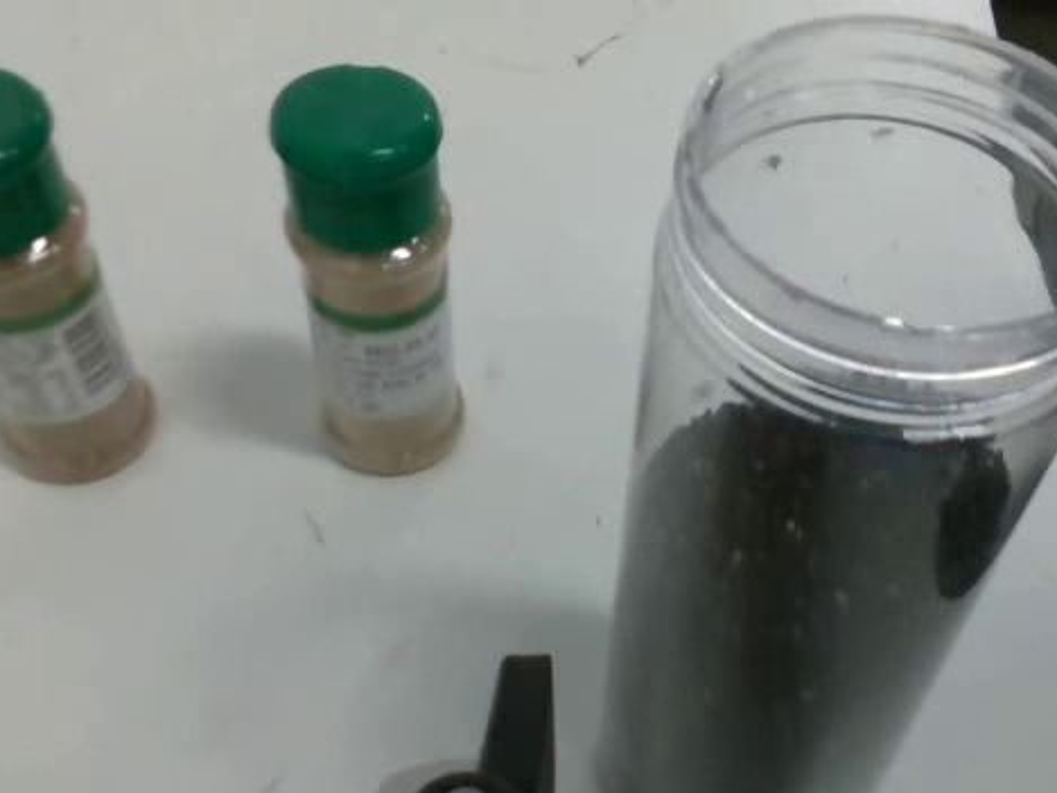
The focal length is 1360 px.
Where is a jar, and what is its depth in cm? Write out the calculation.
Position in the image: (805, 491)
Opposite edges: (644, 370), (1015, 521)
Span in pixels = sqrt((1015 - 644)**2 + (521 - 370)**2) = 401 px
Actual span ~ 5.8 cm
Depth = focal length * actual span / span in pixels = 1360 * 5.8 / 401 = 19.7 cm
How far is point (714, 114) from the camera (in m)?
0.177
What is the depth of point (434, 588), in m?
0.342
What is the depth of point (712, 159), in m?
0.178
